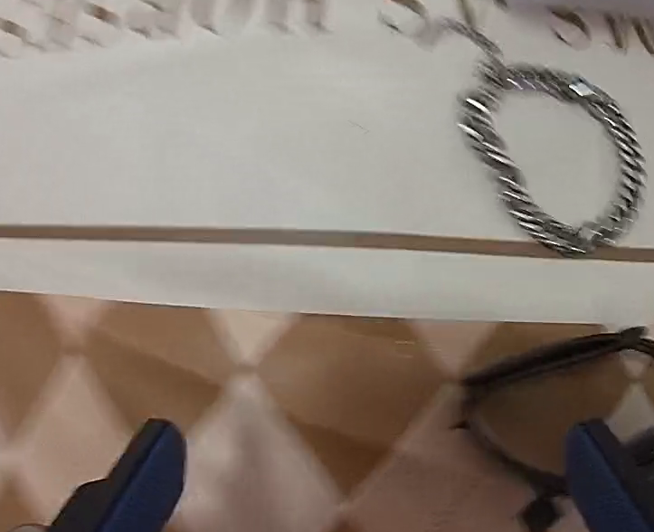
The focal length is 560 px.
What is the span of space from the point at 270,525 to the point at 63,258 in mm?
110

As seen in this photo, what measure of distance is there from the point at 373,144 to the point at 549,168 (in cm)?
5.6

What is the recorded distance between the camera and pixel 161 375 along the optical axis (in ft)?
0.546

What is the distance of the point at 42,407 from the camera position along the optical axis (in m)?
0.169

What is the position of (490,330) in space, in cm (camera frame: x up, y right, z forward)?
(-1.9, 4.8, 15.9)

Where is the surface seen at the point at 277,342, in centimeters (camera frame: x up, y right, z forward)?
(-2.3, -1.5, 16.4)

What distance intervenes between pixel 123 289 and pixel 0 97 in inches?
4.01

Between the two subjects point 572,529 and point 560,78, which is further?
point 560,78

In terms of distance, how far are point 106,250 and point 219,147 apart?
0.165 ft

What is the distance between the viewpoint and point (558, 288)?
158 millimetres

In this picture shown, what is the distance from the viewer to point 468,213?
0.538 feet

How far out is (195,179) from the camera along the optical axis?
174 millimetres

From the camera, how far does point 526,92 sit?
6.60 inches

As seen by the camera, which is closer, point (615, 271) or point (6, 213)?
point (615, 271)

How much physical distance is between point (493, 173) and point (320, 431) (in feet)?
0.310

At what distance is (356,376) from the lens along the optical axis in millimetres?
160

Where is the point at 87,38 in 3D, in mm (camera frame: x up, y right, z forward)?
(87, -94, 188)

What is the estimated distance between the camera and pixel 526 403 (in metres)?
0.154

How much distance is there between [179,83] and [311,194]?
0.063 metres

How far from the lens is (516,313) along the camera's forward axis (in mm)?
158

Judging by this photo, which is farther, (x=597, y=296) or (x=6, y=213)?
(x=6, y=213)
